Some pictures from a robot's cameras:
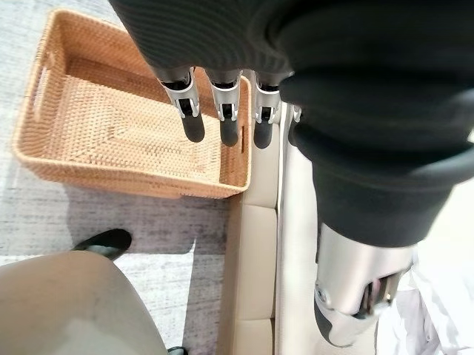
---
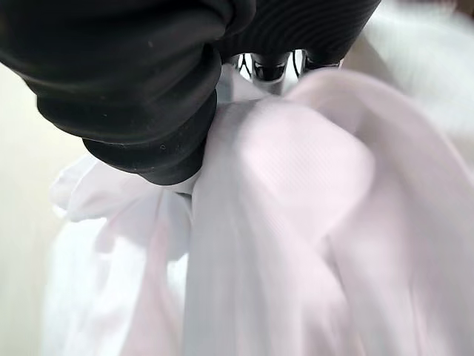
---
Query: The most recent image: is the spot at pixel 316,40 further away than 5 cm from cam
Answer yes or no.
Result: Yes
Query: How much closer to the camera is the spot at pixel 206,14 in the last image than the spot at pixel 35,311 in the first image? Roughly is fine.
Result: 9 cm
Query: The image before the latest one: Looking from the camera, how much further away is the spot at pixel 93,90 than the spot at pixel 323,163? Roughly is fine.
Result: 43 cm
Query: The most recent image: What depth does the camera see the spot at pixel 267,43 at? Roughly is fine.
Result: 9 cm
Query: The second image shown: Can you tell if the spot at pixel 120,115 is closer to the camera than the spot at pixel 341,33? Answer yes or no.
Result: Yes
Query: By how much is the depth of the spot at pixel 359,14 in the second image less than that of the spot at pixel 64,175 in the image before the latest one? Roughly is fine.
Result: 31 cm
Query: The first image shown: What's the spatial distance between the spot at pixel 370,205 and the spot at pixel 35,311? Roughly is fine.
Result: 19 cm
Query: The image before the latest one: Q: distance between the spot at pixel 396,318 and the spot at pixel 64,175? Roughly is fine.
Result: 61 cm
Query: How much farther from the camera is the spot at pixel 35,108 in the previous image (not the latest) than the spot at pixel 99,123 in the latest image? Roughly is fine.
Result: 31 cm
